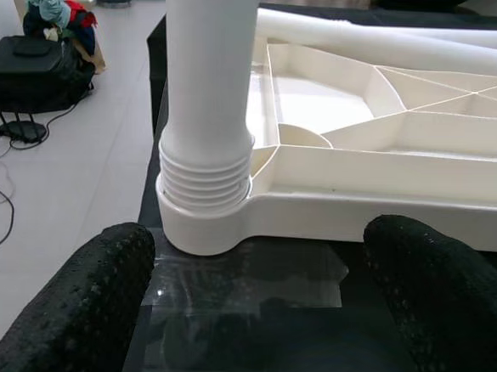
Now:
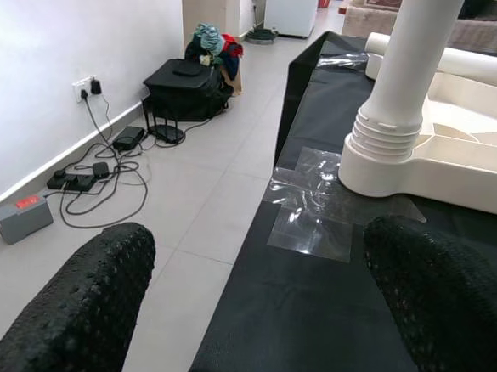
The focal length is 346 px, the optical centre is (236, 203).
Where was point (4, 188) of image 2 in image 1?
out of view
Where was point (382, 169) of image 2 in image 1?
[213, 223]
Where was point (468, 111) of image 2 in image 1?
[322, 86]
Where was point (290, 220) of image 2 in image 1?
hidden
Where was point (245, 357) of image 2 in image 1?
out of view
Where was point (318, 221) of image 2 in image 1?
hidden
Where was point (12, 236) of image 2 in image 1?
out of view
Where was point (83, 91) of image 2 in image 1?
out of view
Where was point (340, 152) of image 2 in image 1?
hidden
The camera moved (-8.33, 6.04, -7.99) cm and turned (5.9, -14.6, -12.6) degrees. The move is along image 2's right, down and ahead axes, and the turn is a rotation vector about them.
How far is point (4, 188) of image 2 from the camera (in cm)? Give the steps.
Same point in image 1: out of view, so can't triangulate
Estimated depth ≈ 123.2 cm
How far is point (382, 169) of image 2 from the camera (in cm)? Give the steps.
Same point in image 1: (213, 223)
Lens distortion: small
With the camera's turn undone = (213, 223) rotated by (-5.9, 14.6, 12.6) degrees = (294, 264)
Disparity in y = 264 − 169 = 95 px
Pixels from centre = 264 − 203 = 61 px
Depth = (focal length × move down − pixels from centre × move ahead) ÷ disparity = (346 × 6.04 − 61 × (-7.99)) ÷ 95 = (2089.84 − (-487.39)) ÷ 95 = 2577.23 ÷ 95 = 27.1 cm
